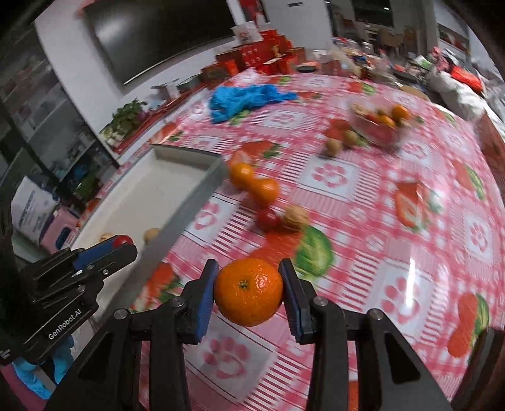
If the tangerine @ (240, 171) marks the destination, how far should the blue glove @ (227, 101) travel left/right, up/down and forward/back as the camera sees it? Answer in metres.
right: 0.042 meters, down: 0.226 meters and back: 0.179 meters

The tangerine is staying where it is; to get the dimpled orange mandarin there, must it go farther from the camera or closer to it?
farther

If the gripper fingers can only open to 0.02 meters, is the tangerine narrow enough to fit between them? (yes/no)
no

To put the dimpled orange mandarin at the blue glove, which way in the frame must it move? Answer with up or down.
up

